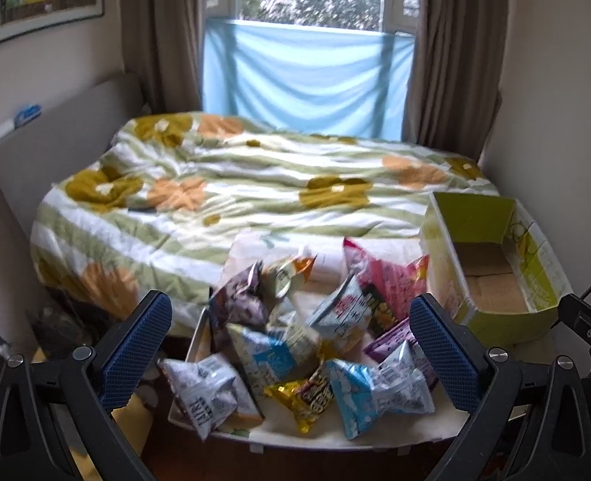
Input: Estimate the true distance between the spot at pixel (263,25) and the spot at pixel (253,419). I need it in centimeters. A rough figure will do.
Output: ~169cm
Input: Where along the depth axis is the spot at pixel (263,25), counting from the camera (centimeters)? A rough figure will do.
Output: It's roughly 122cm from the lens.
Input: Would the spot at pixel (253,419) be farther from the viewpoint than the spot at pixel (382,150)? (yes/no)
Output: No.
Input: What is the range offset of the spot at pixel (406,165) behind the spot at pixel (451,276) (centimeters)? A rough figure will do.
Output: I'd say 71cm.
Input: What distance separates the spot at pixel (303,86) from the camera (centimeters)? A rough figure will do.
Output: Around 146cm.
